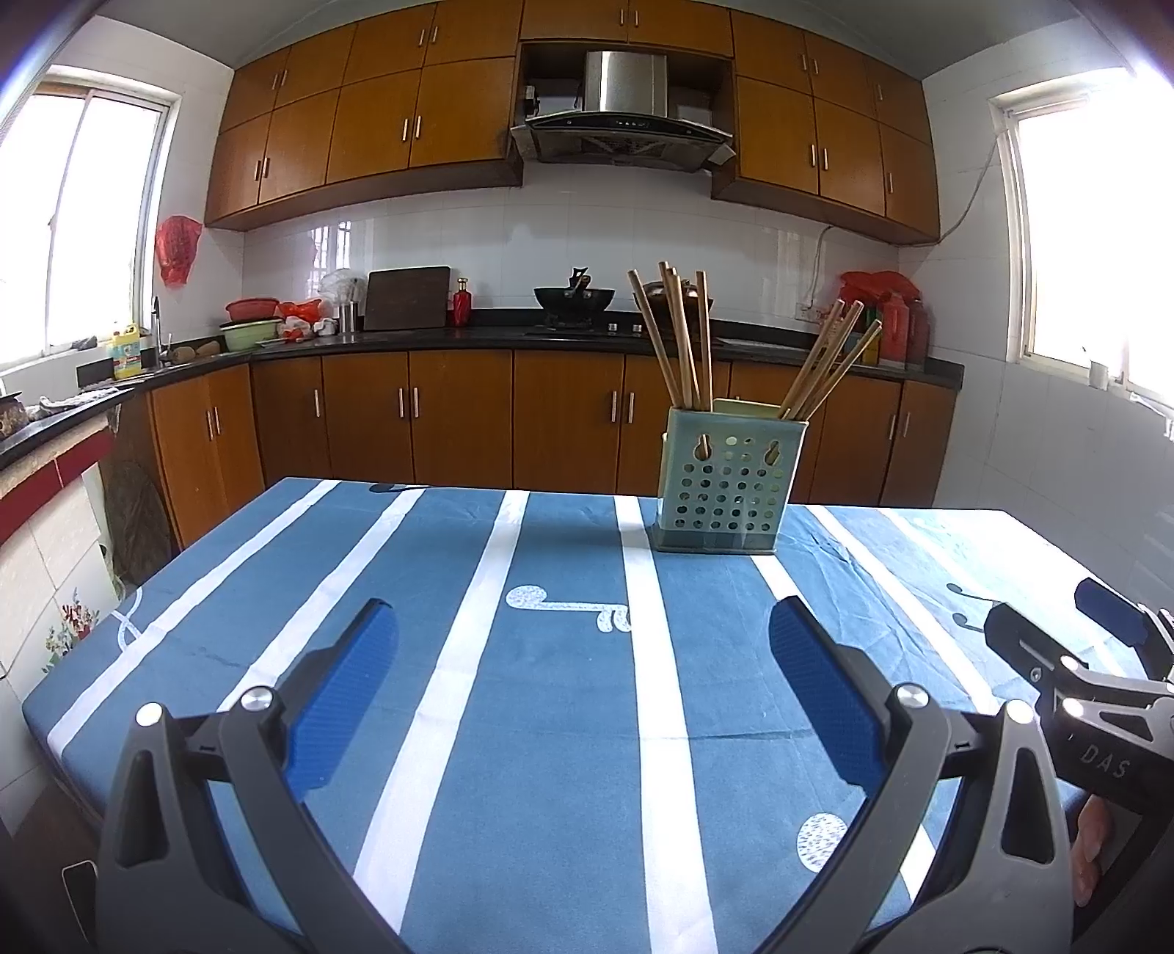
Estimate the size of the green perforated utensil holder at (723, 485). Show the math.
True size ~ 15.5 cm
Edges: (718, 553), (740, 401)
Size in the image = sqrt((740 - 718)**2 + (553 - 401)**2) = 154 px
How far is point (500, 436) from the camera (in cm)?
156.6
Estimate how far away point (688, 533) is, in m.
0.430
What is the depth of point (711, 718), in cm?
23.8
